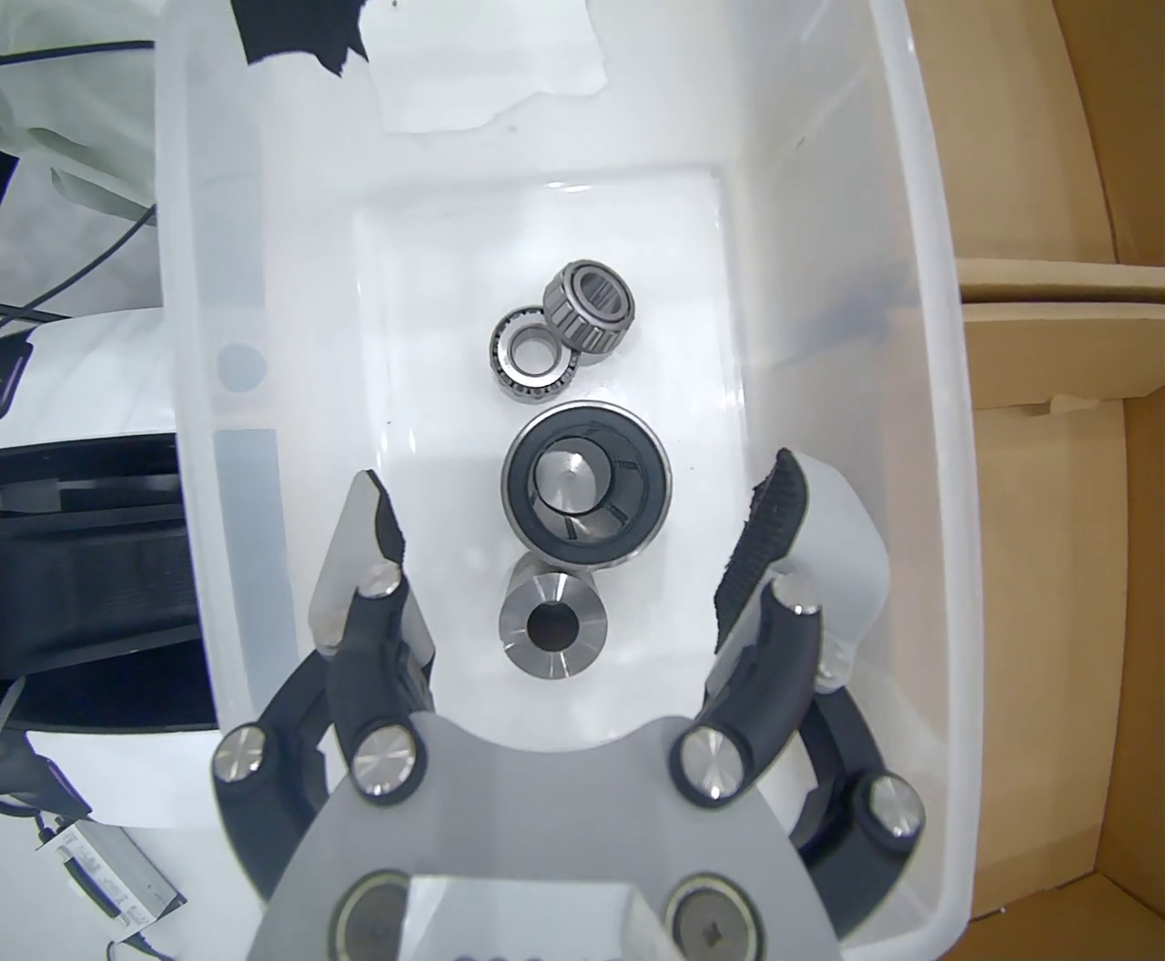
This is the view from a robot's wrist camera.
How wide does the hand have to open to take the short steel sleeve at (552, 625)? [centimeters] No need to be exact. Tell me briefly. Width-wise, the short steel sleeve at (552, 625) comes in at 4 centimeters.
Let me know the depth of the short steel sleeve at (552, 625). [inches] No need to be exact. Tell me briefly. The short steel sleeve at (552, 625) sits 6 inches from the camera.
